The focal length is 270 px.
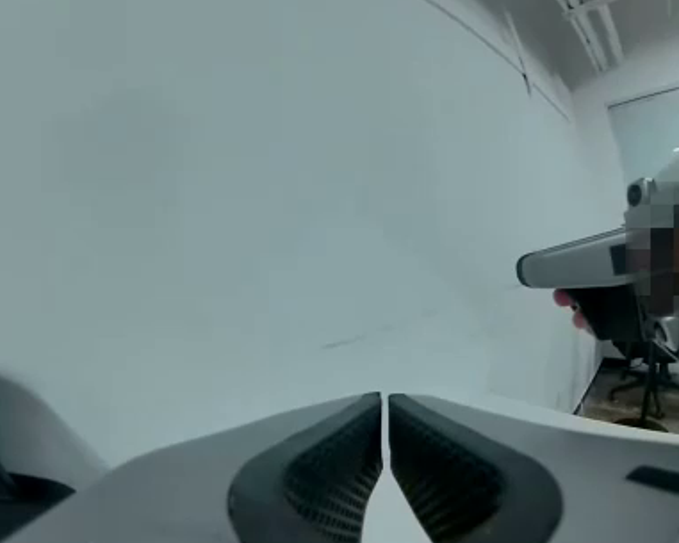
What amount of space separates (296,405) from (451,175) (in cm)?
67.5

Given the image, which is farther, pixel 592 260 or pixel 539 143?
pixel 539 143

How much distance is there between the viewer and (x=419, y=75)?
62.9cm

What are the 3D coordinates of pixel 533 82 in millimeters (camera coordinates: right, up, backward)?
(1064, 1078, -1070)

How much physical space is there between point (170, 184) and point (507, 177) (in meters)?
1.007

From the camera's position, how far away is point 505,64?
2.990ft

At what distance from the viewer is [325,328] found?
1.632 ft

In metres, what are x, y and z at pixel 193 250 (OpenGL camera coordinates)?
(-0.225, 0.031, -0.398)

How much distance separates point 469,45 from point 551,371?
1.488m

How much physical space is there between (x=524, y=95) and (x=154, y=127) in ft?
4.959

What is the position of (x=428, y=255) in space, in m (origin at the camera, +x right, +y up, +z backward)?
(0.214, 0.038, -0.624)

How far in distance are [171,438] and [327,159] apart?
558mm

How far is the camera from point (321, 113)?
0.495 metres

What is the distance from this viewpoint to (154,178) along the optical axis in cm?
36.7

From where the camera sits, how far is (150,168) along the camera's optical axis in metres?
0.364

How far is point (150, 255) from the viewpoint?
0.368 metres

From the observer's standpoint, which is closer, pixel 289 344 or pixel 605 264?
pixel 605 264

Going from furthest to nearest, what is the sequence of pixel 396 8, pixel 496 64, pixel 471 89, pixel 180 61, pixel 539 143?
pixel 539 143
pixel 496 64
pixel 471 89
pixel 396 8
pixel 180 61

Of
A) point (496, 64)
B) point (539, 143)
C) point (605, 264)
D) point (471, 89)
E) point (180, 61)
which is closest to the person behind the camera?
point (605, 264)

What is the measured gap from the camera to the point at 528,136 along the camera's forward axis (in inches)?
37.56

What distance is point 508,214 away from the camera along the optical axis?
82.3 centimetres

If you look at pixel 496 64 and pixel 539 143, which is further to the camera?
pixel 539 143

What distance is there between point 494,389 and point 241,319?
79.3 centimetres
